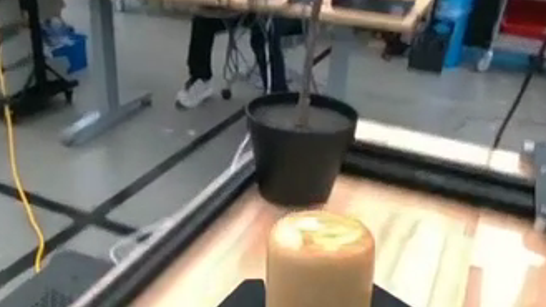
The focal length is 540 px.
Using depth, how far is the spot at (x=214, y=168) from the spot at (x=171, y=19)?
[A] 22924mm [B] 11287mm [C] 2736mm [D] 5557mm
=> C
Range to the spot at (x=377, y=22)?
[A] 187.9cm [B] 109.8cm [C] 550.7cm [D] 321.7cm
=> A
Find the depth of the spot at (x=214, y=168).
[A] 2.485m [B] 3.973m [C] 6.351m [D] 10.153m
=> A
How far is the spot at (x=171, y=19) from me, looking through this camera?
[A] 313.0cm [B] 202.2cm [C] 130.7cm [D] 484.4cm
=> D
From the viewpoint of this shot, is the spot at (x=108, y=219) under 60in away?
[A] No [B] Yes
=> A
